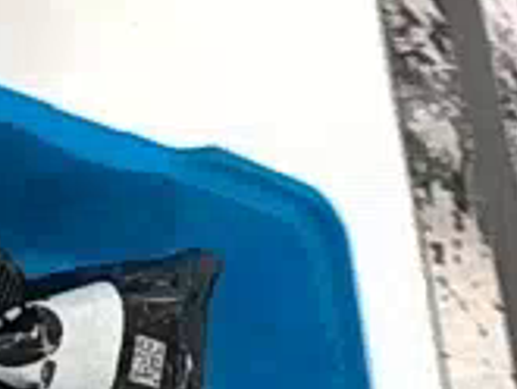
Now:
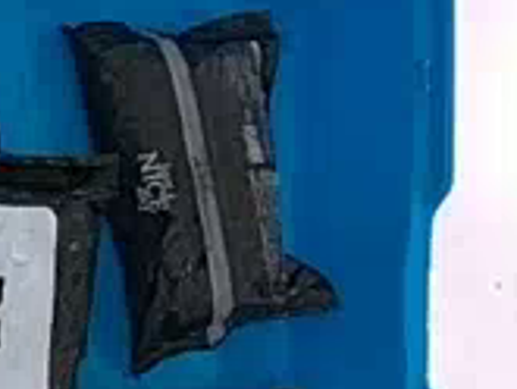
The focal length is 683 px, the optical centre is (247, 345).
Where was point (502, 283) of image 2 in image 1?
out of view
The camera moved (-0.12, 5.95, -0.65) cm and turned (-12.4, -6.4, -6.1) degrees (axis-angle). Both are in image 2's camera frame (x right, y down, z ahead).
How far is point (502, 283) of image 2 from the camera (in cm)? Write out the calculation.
In image 1: out of view, so can't triangulate
Depth by eye ≈ 42.6 cm
